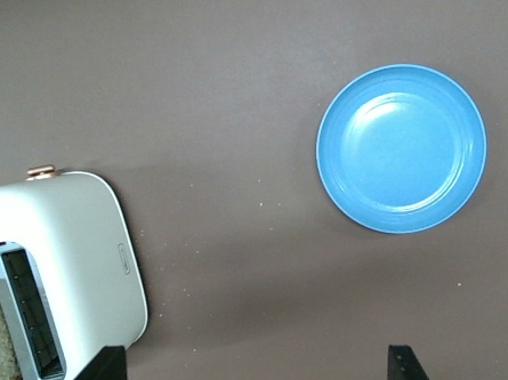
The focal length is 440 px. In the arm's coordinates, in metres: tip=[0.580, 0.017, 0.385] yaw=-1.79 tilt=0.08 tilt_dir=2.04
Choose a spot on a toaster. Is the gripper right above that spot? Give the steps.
Toaster: pixel (89, 263)
Going straight down, the gripper lands at: (297, 194)
Error right in the picture ≈ -0.208 m
Error up in the picture ≈ -0.050 m
Picture right, in the arm's axes = (cos(yaw), sin(yaw)) = (cos(-1.79), sin(-1.79)) = (-0.217, -0.976)
Picture up, in the arm's axes = (-sin(yaw), cos(yaw)) = (0.976, -0.217)
Move = error right · picture right + error up · picture up = -0.208 · (-0.217, -0.976) + (-0.050) · (0.976, -0.217) = (-0.004, 0.214) m
Goal = tip + move = (0.580, 0.017) + (-0.004, 0.214) = (0.576, 0.231) m
Length of the move = √((-0.004)² + 0.214²) = 0.214 m
Lined up (within 0.02 m)? 0.214 ≥ 0.02, so no
